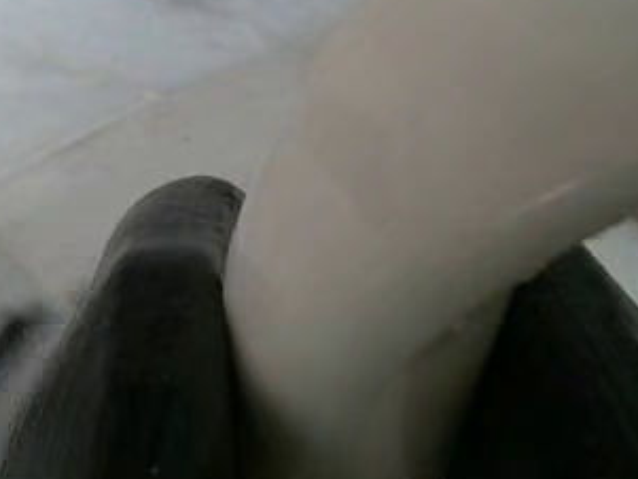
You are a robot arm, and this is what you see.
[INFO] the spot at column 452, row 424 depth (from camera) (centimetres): 7
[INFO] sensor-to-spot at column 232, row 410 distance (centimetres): 6
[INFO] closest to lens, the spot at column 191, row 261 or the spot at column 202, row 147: spot at column 191, row 261
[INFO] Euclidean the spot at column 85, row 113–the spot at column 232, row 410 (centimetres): 62
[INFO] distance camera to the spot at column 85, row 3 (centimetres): 64
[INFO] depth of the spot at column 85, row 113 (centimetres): 65
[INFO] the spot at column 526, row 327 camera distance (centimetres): 7
